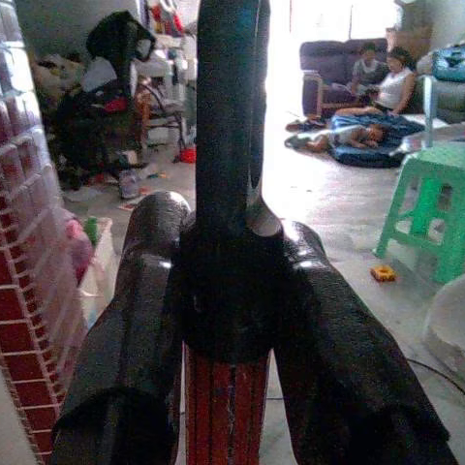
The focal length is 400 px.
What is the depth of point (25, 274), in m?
0.459
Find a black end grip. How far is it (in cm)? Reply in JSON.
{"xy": [226, 108], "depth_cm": 6.6}
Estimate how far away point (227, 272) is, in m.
0.075
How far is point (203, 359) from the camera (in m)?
0.087
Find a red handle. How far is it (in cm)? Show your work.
Pixel: (226, 411)
Opposite edges: (186, 406), (263, 406)
Size in the image = 263 - 186 = 77 px
Real size ~ 1.9 cm
Depth = focal length * real size / size in the image = 400 * 1.9 / 77 = 9.9 cm
